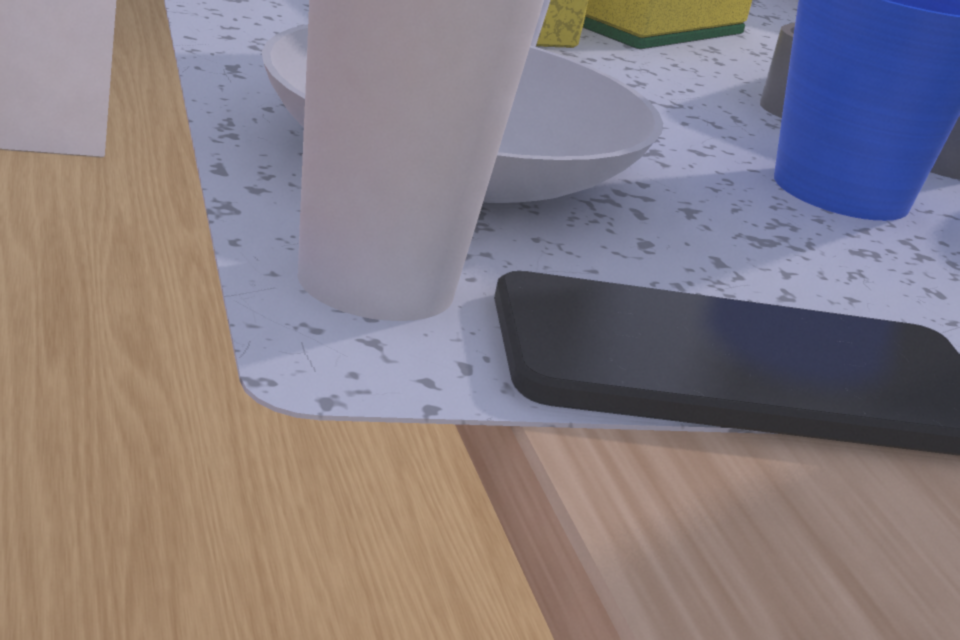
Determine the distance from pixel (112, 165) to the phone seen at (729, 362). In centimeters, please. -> 228.2 cm.
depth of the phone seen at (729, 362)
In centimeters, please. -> 39.8 cm.
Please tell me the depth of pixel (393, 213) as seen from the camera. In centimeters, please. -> 38.2 cm.
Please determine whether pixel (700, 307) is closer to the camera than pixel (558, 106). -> Yes.
